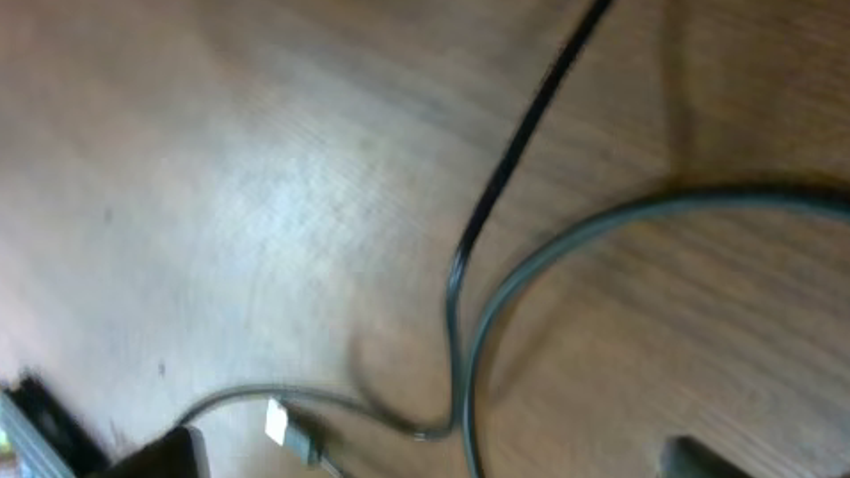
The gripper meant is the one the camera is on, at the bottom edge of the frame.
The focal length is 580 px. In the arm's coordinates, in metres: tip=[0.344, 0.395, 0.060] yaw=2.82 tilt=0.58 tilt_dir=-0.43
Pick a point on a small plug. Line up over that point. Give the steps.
Small plug: pixel (294, 429)
Where the gripper would land: (579, 309)
Gap right in the image ~ -0.113 m
Gap up in the image ~ -0.089 m
Image right, in the arm's axes = (cos(yaw), sin(yaw)) = (cos(2.82), sin(2.82)) = (-0.949, 0.316)
Image up, in the arm's axes = (-sin(yaw), cos(yaw)) = (-0.316, -0.949)
Move = gap right * image right + gap up * image up = -0.113 * (-0.949, 0.316) + (-0.089) * (-0.316, -0.949) = (0.135, 0.049) m
New position = tip + move = (0.344, 0.395) + (0.135, 0.049) = (0.479, 0.444) m
Length of the move = sqrt(0.135**2 + 0.049**2) = 0.144 m
Lined up already (within 0.02 m)? 0.144 >= 0.02, so no
